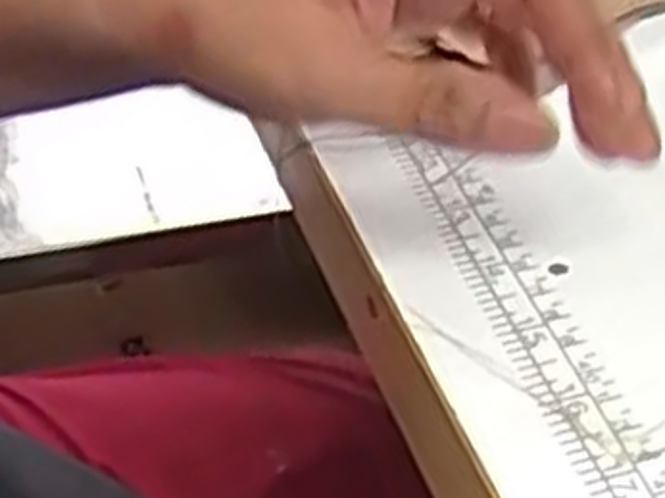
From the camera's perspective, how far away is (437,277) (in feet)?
1.207

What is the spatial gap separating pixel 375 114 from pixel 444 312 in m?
0.062

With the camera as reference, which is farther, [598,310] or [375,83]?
[598,310]

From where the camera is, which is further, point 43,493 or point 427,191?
point 43,493

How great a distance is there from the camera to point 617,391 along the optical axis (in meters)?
0.341

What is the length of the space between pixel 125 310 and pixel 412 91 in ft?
2.464

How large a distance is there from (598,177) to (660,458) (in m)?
0.106

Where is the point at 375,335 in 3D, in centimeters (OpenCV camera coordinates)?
(1.2, 2.4, 37.5)

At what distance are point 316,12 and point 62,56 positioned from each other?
8.3 cm

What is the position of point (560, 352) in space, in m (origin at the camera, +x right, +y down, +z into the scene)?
(0.060, 0.027, 0.350)

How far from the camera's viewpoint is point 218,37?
0.331 meters

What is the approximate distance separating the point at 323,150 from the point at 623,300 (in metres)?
0.100

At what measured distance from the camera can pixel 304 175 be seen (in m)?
0.407

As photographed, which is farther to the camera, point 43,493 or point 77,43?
point 43,493

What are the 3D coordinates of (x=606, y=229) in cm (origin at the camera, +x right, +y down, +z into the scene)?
(8.0, -0.6, 38.7)

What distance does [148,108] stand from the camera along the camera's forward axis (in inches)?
31.02

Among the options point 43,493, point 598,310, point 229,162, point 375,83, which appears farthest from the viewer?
point 229,162

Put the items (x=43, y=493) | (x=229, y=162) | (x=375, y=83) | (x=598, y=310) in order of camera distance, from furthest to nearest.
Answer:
(x=229, y=162) > (x=43, y=493) > (x=598, y=310) > (x=375, y=83)

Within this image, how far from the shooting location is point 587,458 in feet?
1.069

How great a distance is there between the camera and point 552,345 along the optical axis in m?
0.352

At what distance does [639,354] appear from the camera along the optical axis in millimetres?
350

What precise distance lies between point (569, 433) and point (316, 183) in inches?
4.51

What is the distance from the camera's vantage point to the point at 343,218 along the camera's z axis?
386 mm
